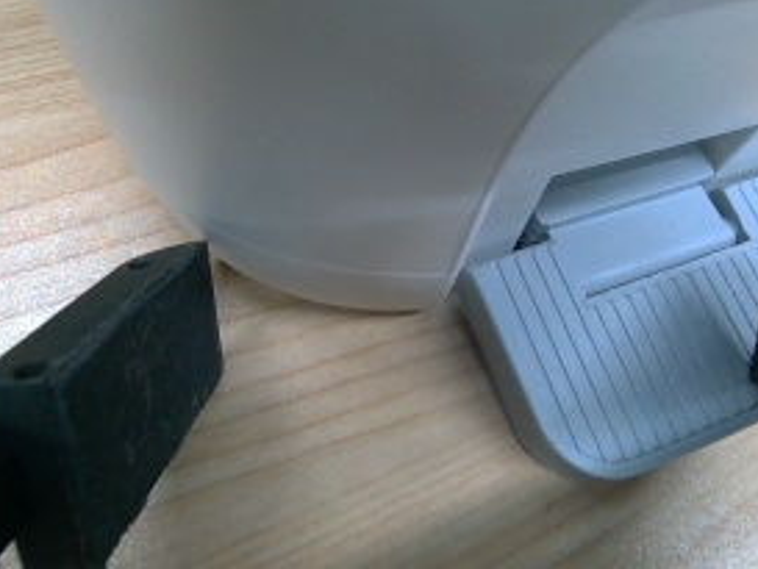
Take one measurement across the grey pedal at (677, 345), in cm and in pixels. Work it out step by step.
True size ≈ 3.5 cm
Edge pixels: (624, 217), (715, 438)
Apparent size = √((715 - 624)² + (438 - 217)²) = 239 px
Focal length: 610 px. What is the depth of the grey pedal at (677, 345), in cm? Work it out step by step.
Distance = focal length · true size / apparent size = 610 · 3.5 / 239 = 8.9 cm
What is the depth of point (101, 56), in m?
0.066
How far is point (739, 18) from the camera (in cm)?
6.1
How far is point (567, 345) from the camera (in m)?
0.093
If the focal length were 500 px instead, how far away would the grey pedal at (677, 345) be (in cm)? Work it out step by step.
Distance = focal length · true size / apparent size = 500 · 3.5 / 239 = 7.3 cm
